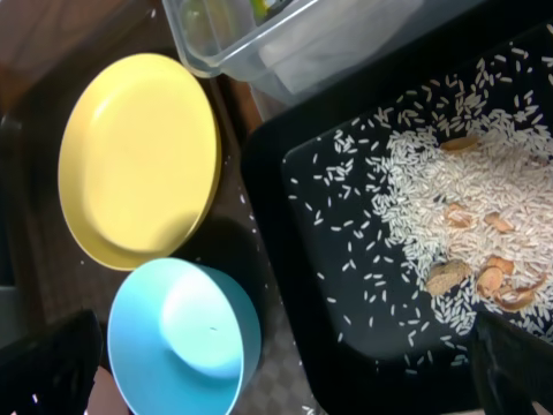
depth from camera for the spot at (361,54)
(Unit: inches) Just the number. 9.1
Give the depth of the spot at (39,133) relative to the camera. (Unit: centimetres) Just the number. 40.2
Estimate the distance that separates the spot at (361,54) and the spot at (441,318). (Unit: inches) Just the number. 6.6
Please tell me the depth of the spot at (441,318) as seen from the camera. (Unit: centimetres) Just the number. 21.8
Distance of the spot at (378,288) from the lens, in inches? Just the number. 9.3
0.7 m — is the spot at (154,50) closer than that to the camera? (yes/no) yes
